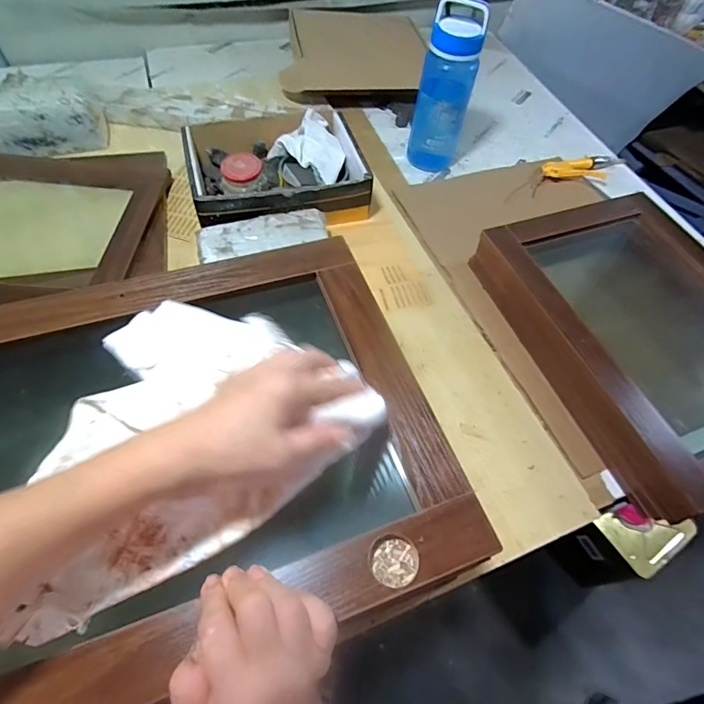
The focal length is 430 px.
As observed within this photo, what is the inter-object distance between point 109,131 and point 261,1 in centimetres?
61.1

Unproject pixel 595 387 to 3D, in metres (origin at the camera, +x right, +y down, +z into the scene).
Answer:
(0.328, 0.047, 0.578)

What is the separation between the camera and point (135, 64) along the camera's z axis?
1.07 meters

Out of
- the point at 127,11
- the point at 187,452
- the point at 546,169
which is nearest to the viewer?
the point at 187,452

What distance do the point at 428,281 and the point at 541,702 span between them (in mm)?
1209

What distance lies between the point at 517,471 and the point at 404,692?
95.6 cm

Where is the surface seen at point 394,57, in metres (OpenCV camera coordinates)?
(0.107, -0.745, 1.082)

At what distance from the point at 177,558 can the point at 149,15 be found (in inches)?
54.14

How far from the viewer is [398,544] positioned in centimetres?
31.9

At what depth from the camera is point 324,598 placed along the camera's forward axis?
0.29 meters

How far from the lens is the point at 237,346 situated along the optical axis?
0.37 metres

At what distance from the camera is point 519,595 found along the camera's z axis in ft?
4.16

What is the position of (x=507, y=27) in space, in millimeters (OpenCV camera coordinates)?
(465, -974, 1284)

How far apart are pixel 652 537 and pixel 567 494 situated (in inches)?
31.50

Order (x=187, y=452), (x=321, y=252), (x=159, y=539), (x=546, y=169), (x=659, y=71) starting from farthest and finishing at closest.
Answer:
(x=659, y=71)
(x=546, y=169)
(x=321, y=252)
(x=159, y=539)
(x=187, y=452)

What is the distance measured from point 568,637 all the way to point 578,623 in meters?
0.05

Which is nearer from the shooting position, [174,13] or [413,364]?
[413,364]

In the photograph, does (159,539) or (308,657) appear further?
(159,539)

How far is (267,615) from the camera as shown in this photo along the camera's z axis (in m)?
0.26

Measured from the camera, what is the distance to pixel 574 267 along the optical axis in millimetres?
781

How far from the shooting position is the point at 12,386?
39.9cm

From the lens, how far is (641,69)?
1.28m

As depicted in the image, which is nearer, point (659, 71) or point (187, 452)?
point (187, 452)
